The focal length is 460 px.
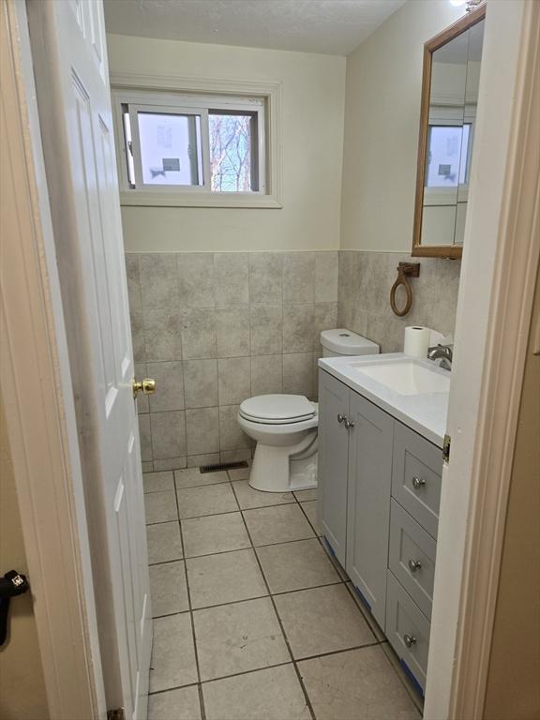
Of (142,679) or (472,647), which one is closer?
(472,647)

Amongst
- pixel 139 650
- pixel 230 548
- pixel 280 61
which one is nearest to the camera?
pixel 139 650

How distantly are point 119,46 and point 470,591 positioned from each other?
8.94 ft

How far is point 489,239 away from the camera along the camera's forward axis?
77 centimetres

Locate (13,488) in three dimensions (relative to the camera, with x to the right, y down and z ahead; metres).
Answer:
(-0.36, 0.18, 0.65)

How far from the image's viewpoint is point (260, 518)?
2.37 metres

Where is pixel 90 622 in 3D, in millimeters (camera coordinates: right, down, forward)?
(-293, 428, 750)

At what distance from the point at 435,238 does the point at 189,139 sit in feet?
5.11

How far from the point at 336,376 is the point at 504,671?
1.05 metres

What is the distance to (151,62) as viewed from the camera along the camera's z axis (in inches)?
93.1

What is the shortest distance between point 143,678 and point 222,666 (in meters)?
0.32

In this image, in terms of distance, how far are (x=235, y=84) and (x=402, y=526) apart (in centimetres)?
236

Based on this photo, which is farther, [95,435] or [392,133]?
[392,133]

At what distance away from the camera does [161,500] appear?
256 cm

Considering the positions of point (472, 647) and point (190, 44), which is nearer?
point (472, 647)

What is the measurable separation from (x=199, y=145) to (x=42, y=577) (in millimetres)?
2493

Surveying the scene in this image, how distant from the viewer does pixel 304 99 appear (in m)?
2.60

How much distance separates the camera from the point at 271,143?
2611mm

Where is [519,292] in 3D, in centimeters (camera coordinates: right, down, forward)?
(42, -11, 77)

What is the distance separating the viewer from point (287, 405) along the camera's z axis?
259 cm

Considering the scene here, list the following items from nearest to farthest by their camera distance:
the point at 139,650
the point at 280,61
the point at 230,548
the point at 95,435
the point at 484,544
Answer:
the point at 95,435 → the point at 484,544 → the point at 139,650 → the point at 230,548 → the point at 280,61

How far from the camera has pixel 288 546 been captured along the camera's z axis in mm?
2141

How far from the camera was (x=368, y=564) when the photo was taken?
64.7 inches
